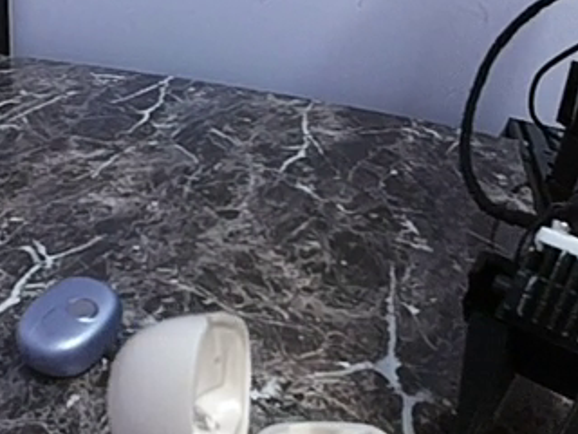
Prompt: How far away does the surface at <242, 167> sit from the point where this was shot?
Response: 0.518 m

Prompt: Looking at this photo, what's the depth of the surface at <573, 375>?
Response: 0.235 m

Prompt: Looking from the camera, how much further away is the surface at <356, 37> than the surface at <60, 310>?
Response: 0.429 m

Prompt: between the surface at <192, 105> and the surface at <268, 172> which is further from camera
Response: the surface at <192, 105>

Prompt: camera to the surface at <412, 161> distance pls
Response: 0.571 m

